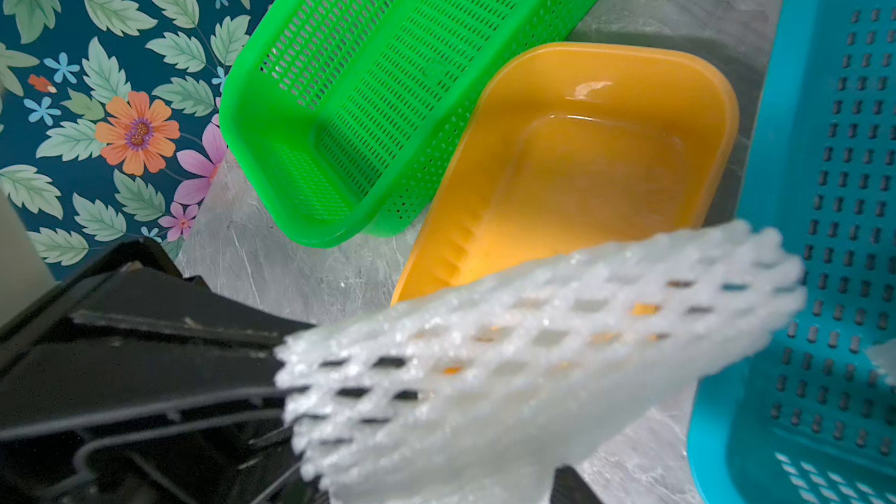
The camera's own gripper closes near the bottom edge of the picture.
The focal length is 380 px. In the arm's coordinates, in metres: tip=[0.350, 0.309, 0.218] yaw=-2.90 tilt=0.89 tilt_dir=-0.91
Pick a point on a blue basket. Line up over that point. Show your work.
Blue basket: pixel (823, 472)
Going straight down, the gripper lands at: (559, 439)
Error right in the picture ~ 0.130 m
Error up in the picture ~ -0.008 m
Picture right, in the arm's axes = (cos(yaw), sin(yaw)) = (cos(-2.90), sin(-2.90)) = (-0.971, -0.239)
Picture up, in the arm's axes = (-sin(yaw), cos(yaw)) = (0.239, -0.971)
Move = error right * picture right + error up * picture up = 0.130 * (-0.971, -0.239) + (-0.008) * (0.239, -0.971) = (-0.128, -0.023) m
New position = tip + move = (0.350, 0.309) + (-0.128, -0.023) = (0.222, 0.286) m
Distance to move = sqrt((-0.128)**2 + (-0.023)**2) = 0.130 m
Lined up before moving (within 0.02 m)? 0.130 >= 0.02, so no
